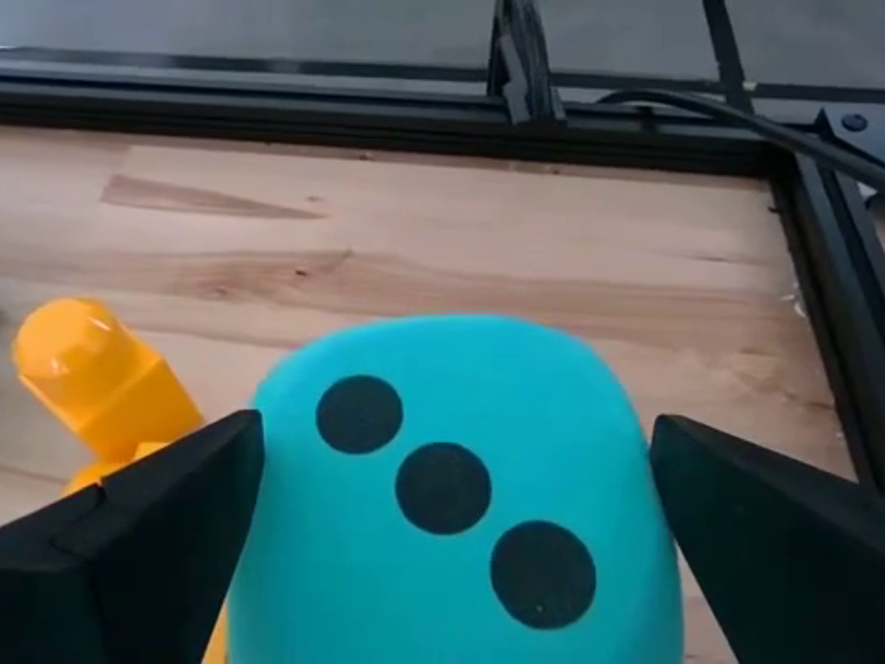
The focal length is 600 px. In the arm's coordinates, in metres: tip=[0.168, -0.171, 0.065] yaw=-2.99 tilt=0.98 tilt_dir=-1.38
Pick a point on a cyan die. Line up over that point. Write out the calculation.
Cyan die: pixel (448, 498)
Going straight down, the gripper lands at: (461, 437)
Offset right in the picture ≈ -0.003 m
Offset up in the picture ≈ -0.011 m
Picture right, in the arm's axes = (cos(yaw), sin(yaw)) = (cos(-2.99), sin(-2.99)) = (-0.989, -0.151)
Picture up, in the arm's axes = (-sin(yaw), cos(yaw)) = (0.151, -0.989)
Move = offset right × picture right + offset up × picture up = -0.003 × (-0.989, -0.151) + (-0.011) × (0.151, -0.989) = (0.001, 0.011) m
Goal = tip + move = (0.168, -0.171) + (0.001, 0.011) = (0.169, -0.160) m
Length of the move = √(0.001² + 0.011²) = 0.011 m
Lined up already (within 0.02 m)? 0.011 < 0.02, so yes
